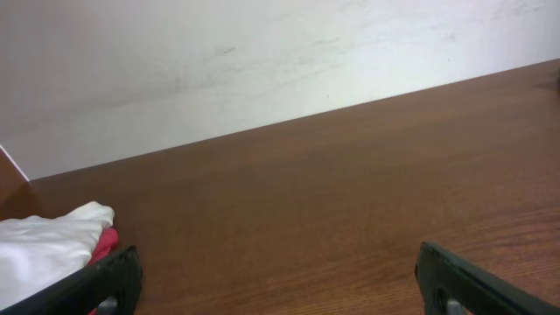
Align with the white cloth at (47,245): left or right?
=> Left
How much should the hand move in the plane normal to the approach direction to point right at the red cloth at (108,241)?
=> Left by 224 millimeters / down by 186 millimeters
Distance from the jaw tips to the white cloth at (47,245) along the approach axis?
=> 158 millimeters
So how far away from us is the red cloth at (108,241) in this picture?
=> 365 millimeters
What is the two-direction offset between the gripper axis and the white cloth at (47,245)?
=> Left by 250 millimeters / down by 145 millimeters
